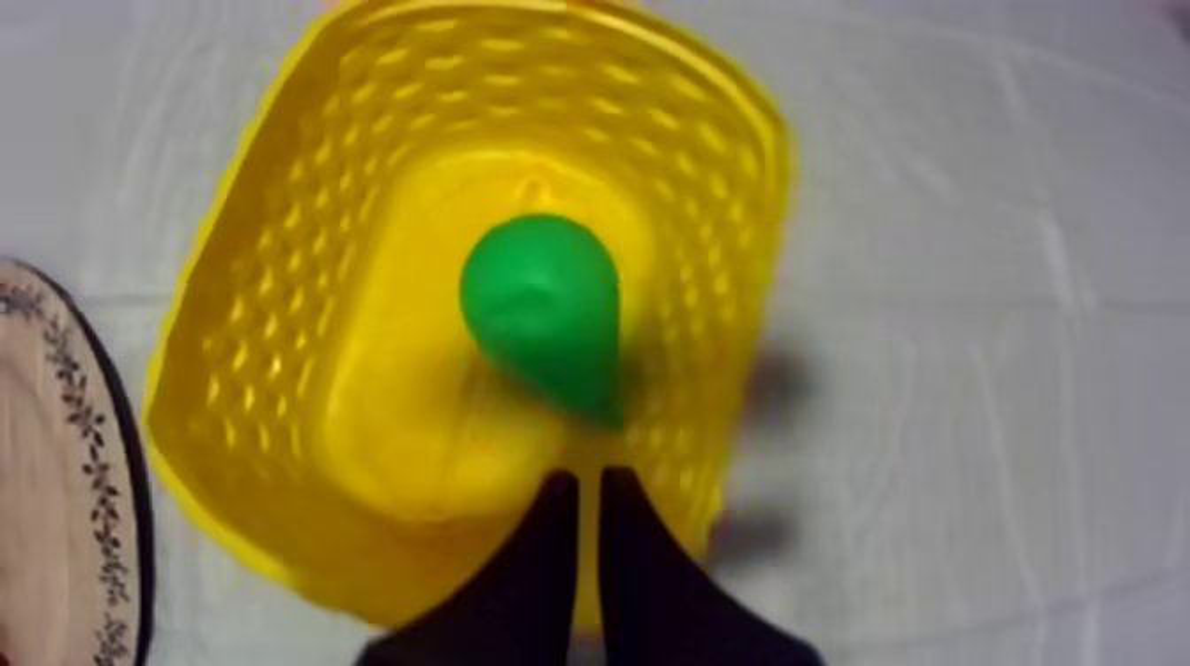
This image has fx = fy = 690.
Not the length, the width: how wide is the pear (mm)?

Roughly 59 mm

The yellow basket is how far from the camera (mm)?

Roughly 242 mm

